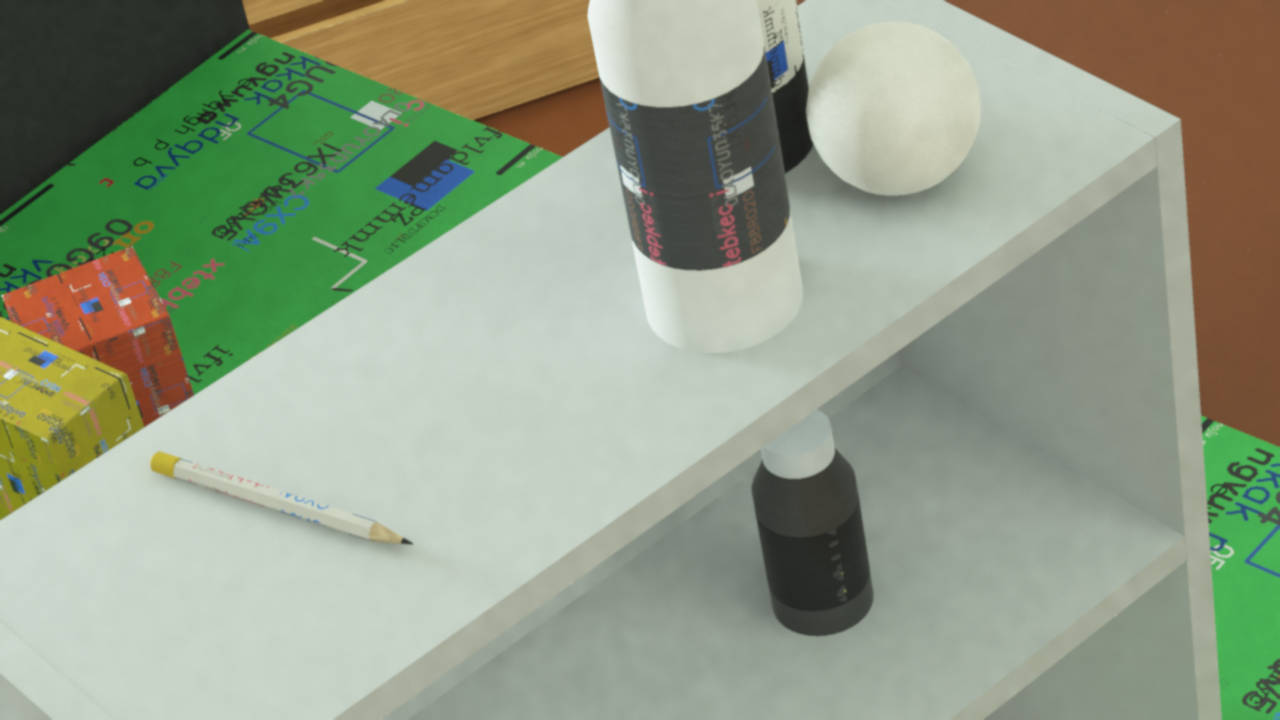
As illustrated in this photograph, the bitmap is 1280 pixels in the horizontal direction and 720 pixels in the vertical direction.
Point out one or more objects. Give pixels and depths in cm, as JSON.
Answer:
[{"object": "bottle", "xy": [812, 531], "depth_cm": 148.5}, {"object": "ball", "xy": [893, 108], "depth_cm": 134.9}]

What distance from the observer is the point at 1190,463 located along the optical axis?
4.968ft

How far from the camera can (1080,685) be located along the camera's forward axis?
1676mm

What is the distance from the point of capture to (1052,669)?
5.541 ft

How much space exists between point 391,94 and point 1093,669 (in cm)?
77.8

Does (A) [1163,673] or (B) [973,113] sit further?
(A) [1163,673]

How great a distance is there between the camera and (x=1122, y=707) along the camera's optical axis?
1656 millimetres

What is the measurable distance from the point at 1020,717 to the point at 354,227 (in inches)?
24.20

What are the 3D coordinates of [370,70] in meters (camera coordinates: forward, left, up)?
(3.299, 0.247, 0.265)

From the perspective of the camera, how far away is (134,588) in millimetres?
1291

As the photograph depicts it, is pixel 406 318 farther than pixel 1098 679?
No

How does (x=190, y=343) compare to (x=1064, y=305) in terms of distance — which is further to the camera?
(x=190, y=343)

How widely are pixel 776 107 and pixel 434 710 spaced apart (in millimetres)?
312

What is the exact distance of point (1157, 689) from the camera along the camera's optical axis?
162.3 cm

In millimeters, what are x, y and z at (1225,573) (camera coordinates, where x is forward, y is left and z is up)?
(1839, -299, -109)

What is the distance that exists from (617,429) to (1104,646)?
40.5cm

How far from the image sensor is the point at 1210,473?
1896mm

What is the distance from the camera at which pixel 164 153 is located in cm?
226.0
